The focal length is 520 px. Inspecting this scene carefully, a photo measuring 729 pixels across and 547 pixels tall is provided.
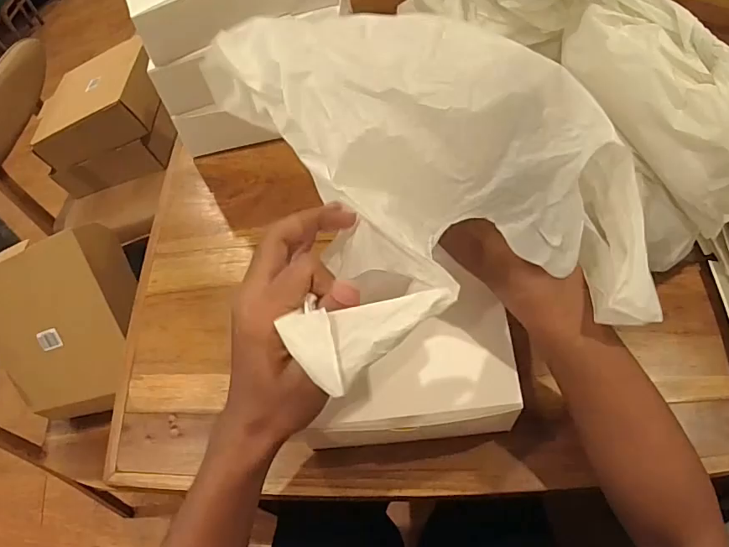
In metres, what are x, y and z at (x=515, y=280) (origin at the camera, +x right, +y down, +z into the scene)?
(0.096, 0.002, 0.318)

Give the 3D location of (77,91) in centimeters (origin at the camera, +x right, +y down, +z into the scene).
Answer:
(-60.4, -42.0, 95.4)

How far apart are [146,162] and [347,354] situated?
0.889m

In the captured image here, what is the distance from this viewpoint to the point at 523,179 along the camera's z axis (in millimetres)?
305

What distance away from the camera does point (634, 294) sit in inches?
11.26

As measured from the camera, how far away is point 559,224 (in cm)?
31.2

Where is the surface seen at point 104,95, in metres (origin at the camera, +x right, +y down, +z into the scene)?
(-0.494, -0.368, 0.886)

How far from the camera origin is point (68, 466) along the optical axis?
0.785m

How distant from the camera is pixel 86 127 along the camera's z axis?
0.898 meters

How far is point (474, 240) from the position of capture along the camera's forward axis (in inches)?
12.70

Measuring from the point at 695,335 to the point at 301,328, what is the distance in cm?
38.0

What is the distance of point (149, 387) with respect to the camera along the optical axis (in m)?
0.450

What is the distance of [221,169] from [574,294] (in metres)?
0.440

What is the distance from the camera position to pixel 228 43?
12.66 inches

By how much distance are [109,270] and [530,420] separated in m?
0.584

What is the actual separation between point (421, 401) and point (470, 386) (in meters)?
0.035

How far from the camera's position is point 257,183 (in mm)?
580

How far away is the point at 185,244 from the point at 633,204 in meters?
0.443
